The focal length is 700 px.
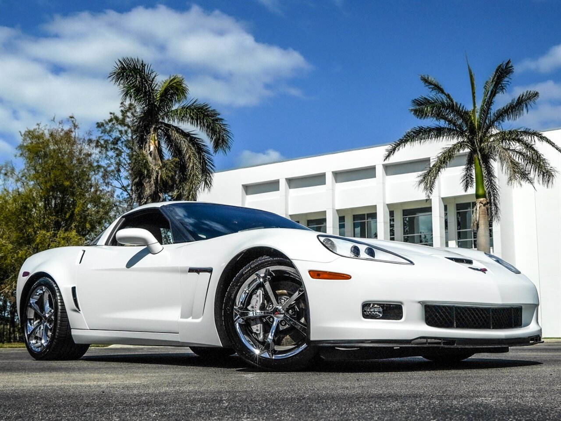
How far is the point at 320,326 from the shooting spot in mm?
4035

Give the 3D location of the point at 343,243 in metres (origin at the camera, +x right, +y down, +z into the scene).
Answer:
(0.39, 0.21, 4.32)

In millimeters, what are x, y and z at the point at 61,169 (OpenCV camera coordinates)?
(-9648, -1822, 30641)

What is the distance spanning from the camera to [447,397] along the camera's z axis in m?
2.72

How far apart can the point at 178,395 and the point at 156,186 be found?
21.9 metres

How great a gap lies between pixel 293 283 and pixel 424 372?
3.07ft

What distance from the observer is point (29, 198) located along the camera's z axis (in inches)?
1191

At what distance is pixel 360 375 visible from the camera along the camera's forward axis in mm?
3883

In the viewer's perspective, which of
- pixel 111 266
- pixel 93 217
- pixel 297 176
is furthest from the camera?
pixel 297 176

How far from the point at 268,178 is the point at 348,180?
5.72 metres

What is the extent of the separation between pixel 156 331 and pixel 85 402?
218 centimetres

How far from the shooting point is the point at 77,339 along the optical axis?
573 cm

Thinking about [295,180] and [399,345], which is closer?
[399,345]

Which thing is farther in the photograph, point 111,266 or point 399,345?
point 111,266

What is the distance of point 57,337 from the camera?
5.81 metres

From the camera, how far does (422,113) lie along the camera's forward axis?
25.0 meters

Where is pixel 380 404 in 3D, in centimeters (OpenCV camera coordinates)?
(37, 72, 257)

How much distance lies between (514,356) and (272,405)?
4548 mm

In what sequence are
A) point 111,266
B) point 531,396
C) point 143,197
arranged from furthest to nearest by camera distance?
1. point 143,197
2. point 111,266
3. point 531,396

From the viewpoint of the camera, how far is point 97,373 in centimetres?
436

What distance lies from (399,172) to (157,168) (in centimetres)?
2221

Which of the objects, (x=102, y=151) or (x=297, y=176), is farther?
(x=297, y=176)

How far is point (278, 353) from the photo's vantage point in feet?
13.7
